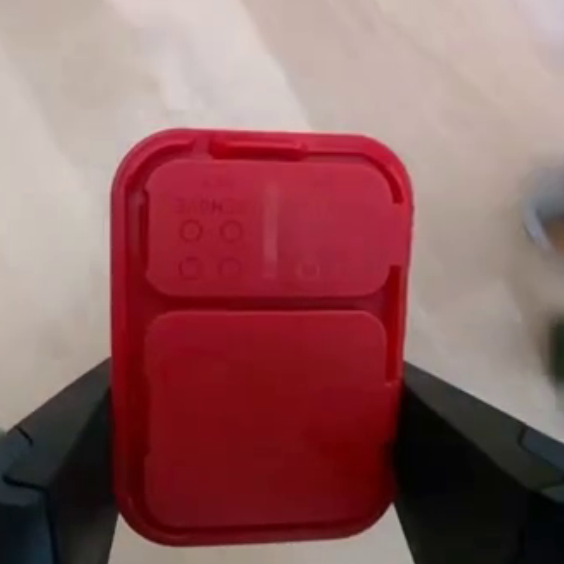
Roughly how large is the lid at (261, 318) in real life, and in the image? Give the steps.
Real size ≈ 6.3 cm
Edge pixels: (261, 134), (261, 540)
Apparent size = 540 - 134 = 406 px
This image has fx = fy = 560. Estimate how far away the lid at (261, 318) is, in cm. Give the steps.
Depth = focal length × real size / apparent size = 560 × 6.3 / 406 = 8.7 cm
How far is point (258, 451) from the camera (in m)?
0.08
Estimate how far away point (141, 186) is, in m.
0.08
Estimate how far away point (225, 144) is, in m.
0.08
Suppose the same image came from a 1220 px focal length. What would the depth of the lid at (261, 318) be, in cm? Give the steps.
Depth = focal length × real size / apparent size = 1220 × 6.3 / 406 = 18.9 cm
